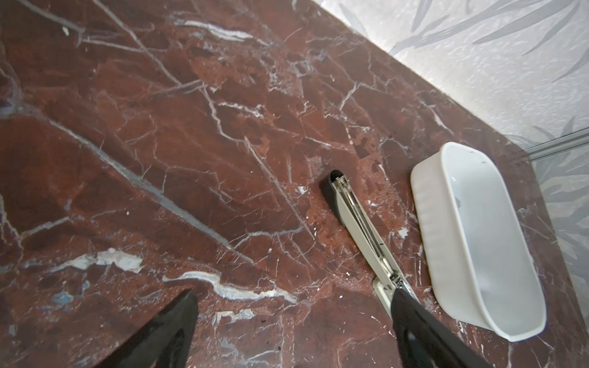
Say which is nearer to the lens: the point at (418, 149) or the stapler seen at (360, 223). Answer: stapler seen at (360, 223)
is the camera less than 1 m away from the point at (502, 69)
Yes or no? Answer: Yes
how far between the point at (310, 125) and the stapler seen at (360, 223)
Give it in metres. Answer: 0.143
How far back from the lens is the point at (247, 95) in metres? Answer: 0.267
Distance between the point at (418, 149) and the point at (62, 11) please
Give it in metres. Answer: 0.514
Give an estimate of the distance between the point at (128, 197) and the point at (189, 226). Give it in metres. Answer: 0.056
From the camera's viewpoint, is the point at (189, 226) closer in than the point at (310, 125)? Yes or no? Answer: Yes
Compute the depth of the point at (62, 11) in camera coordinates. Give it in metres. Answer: 0.206
